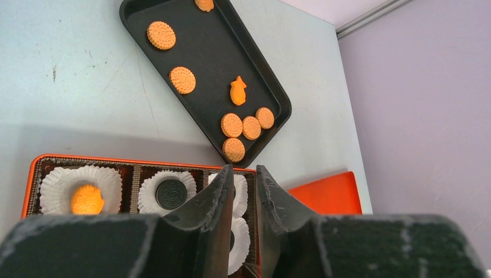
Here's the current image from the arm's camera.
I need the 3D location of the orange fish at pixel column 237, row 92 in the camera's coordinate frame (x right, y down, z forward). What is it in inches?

(-0.7, -3.7, 19.7)

